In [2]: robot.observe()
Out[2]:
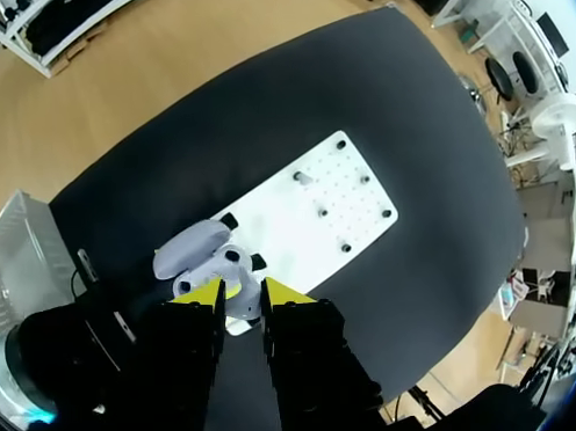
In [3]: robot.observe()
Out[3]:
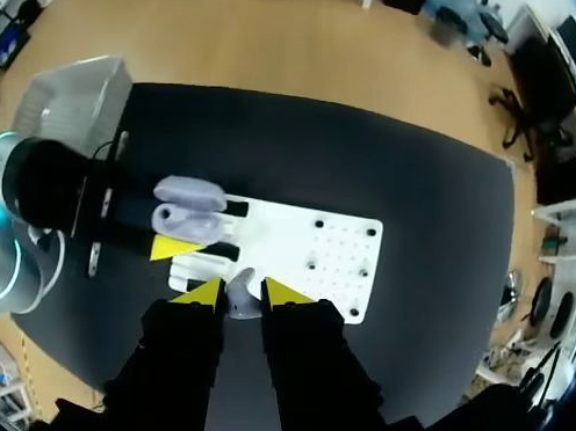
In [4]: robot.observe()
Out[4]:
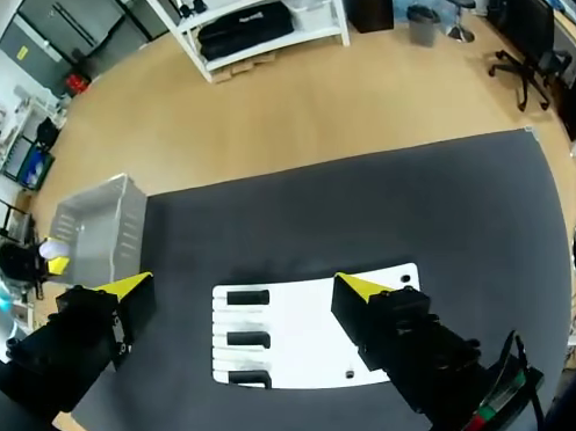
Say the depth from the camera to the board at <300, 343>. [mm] Approximately 304 mm.
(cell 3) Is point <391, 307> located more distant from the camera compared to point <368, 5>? No.
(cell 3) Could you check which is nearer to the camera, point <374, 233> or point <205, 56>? Point <374, 233>.
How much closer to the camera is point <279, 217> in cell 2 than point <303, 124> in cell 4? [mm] 1020 mm.
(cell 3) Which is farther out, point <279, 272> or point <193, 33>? Point <193, 33>.
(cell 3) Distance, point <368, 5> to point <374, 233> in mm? Approximately 1832 mm.
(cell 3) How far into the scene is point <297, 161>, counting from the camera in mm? Approximately 363 mm.
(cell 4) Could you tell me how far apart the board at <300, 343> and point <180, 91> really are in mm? Approximately 2158 mm.
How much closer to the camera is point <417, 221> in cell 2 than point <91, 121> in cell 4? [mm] 1850 mm.
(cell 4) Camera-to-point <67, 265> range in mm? Approximately 455 mm.
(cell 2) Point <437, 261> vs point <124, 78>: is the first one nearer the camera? Yes.
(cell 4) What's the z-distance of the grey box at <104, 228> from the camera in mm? Approximately 488 mm.
